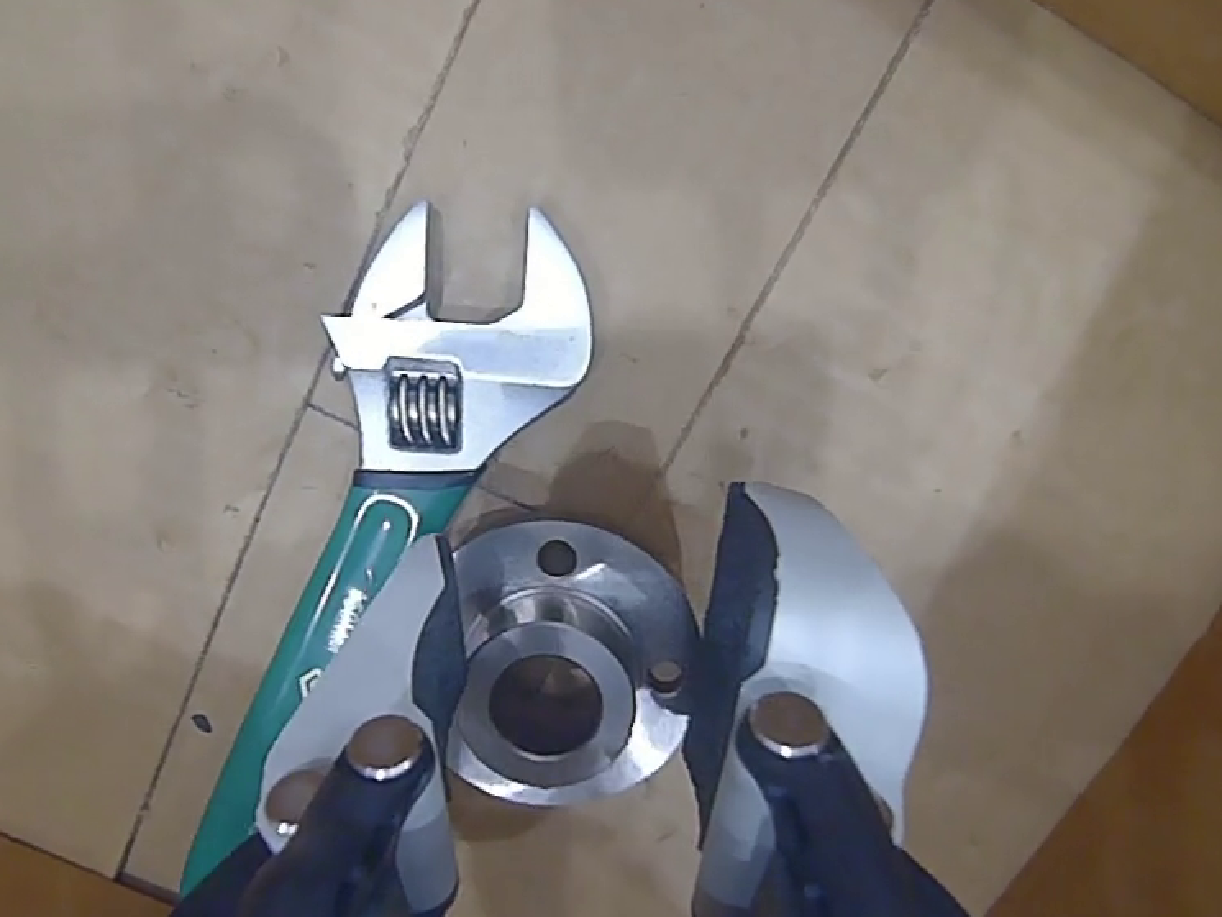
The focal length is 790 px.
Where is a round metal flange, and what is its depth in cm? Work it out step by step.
Pixel: (579, 630)
Edges: (570, 805), (577, 521)
Apparent size = √((577 - 570)² + (805 - 521)²) = 284 px
Physical size ≈ 4.7 cm
Depth = focal length · physical size / apparent size = 790 · 4.7 / 284 = 13.1 cm
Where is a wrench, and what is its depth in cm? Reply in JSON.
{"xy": [440, 396], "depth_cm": 13.2}
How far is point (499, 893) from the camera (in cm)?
16.6
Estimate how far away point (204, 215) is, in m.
0.12
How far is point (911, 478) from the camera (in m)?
0.14
